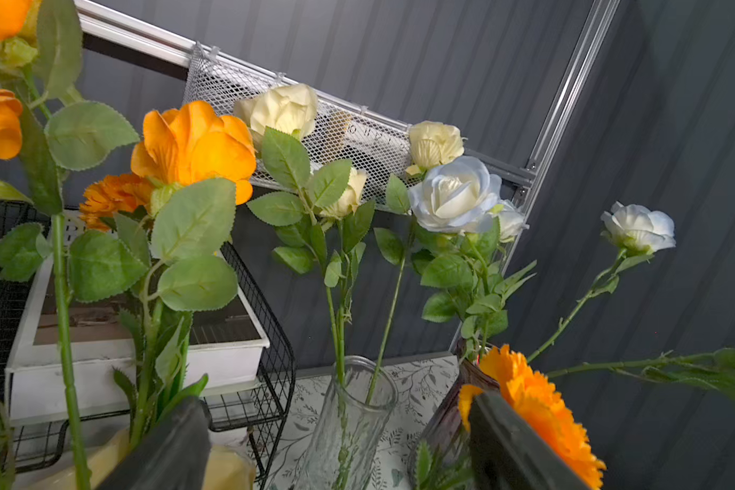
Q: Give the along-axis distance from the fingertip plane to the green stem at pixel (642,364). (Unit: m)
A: 0.197
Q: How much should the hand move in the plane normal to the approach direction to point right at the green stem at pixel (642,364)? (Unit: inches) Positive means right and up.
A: +12.4, -8.3
